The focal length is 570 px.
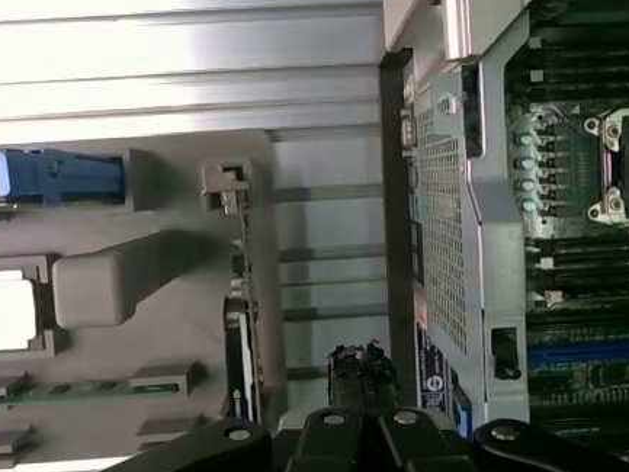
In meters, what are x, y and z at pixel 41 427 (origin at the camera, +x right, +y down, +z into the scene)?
(-0.178, 0.125, 0.385)

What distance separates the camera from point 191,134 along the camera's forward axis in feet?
1.212

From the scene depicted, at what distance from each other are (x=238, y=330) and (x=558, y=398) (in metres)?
0.216

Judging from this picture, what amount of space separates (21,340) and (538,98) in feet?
1.172

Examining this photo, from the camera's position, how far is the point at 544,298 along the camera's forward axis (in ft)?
1.174

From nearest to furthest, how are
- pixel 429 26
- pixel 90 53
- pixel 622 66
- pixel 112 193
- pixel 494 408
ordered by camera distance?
pixel 494 408 → pixel 429 26 → pixel 112 193 → pixel 622 66 → pixel 90 53

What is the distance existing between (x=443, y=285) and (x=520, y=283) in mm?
70

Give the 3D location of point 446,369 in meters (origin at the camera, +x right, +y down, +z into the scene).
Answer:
(0.085, 0.085, 0.368)

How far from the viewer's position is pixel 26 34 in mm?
369

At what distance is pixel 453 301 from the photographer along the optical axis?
0.853 feet

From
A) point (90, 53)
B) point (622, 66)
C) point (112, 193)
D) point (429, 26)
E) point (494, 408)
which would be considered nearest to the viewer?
point (494, 408)

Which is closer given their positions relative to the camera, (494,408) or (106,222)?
(494,408)

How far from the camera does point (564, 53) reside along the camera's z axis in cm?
34.4

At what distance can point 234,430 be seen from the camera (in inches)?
4.15

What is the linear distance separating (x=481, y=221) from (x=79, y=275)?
0.525 ft

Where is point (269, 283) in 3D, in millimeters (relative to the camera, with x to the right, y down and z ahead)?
(-29, 31, 378)

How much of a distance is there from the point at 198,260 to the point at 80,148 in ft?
0.341

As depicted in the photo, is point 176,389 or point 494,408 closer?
point 494,408

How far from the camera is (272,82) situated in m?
0.369

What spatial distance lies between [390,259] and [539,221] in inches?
3.86

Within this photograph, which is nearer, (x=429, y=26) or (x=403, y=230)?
(x=429, y=26)

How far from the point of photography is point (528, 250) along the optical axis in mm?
356

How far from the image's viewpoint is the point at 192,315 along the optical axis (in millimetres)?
380
